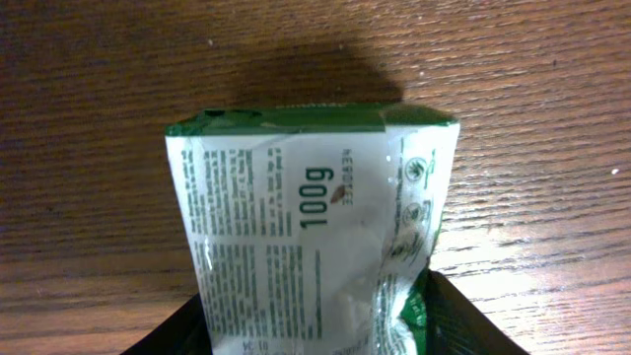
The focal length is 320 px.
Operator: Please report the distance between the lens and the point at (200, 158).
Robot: 5.6 cm
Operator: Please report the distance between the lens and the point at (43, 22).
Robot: 7.6 cm
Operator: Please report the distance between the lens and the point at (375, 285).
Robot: 6.6 cm
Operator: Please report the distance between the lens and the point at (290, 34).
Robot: 7.8 cm
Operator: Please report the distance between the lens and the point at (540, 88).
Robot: 8.3 cm
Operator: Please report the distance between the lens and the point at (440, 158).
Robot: 6.0 cm
